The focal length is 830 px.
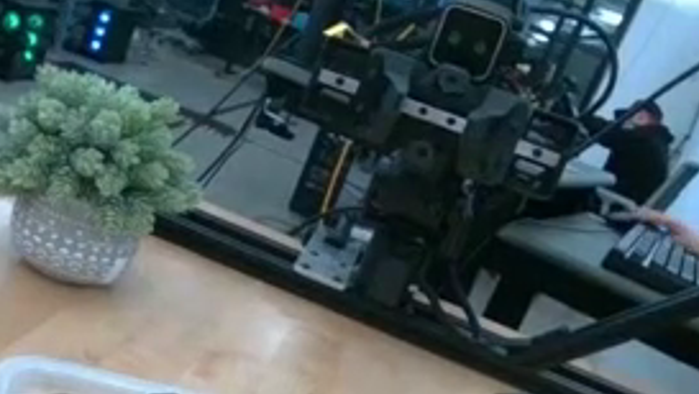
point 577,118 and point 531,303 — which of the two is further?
point 531,303

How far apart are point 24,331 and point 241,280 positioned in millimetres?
266

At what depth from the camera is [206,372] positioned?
52.9 cm

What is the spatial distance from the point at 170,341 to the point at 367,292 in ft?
0.812

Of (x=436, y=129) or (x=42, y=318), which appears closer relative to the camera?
(x=42, y=318)

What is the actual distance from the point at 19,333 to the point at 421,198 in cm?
37.5

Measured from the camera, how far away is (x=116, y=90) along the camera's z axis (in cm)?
58.9

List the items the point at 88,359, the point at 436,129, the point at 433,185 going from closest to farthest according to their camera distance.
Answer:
the point at 88,359 < the point at 436,129 < the point at 433,185

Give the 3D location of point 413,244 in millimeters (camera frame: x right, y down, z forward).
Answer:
(55, 44, 758)

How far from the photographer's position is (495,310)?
3.800 feet

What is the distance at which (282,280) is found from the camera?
0.747 m

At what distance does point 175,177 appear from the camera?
0.573 meters

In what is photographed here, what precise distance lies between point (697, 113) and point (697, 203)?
0.426 m

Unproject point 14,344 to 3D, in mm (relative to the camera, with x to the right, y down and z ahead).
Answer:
(-197, 86, 463)

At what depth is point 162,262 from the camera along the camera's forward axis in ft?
2.272

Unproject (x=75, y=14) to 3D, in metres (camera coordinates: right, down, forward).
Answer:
(-1.346, -0.890, 4.058)

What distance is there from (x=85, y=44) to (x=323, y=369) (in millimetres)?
3825

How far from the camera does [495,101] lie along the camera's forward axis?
57.8 centimetres

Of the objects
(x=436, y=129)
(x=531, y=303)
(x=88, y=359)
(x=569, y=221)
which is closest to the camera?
(x=88, y=359)

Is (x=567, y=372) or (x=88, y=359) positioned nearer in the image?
(x=88, y=359)

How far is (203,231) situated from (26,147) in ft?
0.809

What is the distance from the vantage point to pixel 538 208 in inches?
48.35

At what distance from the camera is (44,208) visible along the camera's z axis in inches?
21.33
